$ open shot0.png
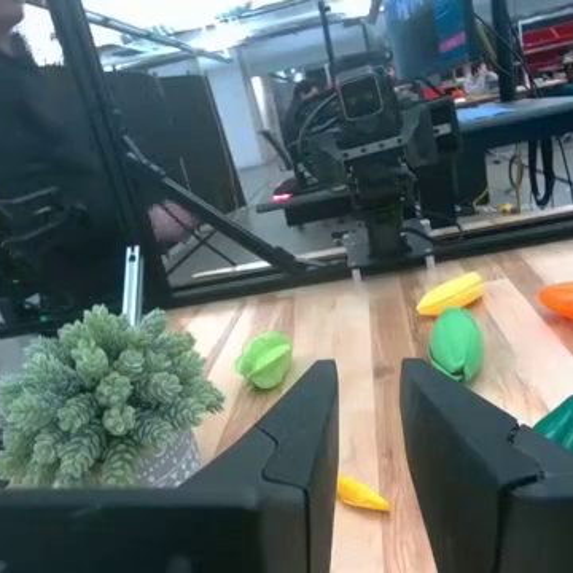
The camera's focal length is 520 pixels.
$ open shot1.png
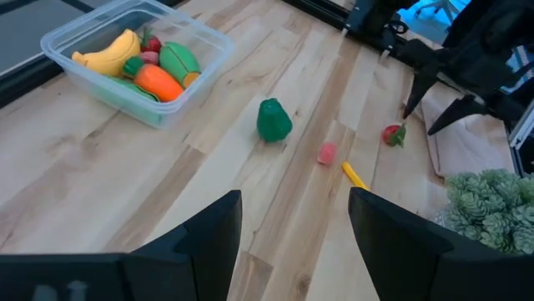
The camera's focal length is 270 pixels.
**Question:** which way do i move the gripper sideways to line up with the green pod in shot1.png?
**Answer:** left

